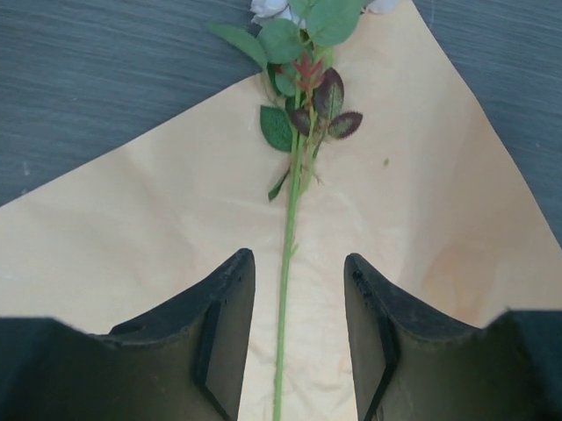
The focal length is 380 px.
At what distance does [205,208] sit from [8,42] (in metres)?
0.183

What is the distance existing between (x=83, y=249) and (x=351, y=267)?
249 mm

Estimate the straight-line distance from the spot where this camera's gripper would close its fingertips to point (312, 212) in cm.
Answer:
17.3

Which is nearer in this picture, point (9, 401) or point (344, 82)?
point (9, 401)

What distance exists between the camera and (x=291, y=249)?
319 mm

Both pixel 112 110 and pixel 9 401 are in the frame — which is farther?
pixel 112 110

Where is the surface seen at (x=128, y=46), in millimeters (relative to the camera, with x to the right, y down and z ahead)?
(-115, -125, 295)

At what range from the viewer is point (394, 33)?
1.034 feet

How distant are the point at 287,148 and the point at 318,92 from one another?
0.049 meters

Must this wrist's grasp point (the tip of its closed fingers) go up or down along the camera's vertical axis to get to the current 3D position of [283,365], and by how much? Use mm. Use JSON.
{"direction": "down", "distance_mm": 115}

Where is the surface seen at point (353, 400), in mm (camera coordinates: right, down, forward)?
(66, 172, 338)

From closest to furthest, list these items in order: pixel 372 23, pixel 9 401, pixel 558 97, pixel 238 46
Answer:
1. pixel 9 401
2. pixel 238 46
3. pixel 372 23
4. pixel 558 97

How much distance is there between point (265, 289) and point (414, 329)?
25.7 cm

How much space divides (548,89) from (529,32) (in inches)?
2.21

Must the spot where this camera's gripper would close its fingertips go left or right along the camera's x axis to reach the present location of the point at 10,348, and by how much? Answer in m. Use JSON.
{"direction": "left", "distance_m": 0.030}

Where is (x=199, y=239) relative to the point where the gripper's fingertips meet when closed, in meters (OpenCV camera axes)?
(-0.072, 0.004, 0.161)

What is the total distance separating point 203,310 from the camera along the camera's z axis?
0.086 m

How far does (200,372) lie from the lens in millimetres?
71

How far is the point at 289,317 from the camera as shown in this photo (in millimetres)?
325

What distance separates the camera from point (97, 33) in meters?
0.291

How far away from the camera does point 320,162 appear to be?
31.6cm

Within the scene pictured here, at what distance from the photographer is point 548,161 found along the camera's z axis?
1.152 ft

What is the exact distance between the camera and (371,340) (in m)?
0.083

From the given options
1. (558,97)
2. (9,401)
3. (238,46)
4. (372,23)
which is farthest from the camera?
(558,97)

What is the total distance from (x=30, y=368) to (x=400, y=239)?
32.5 centimetres

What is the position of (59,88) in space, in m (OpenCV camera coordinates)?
(-0.165, -0.091, 0.291)

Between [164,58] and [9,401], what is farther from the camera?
[164,58]
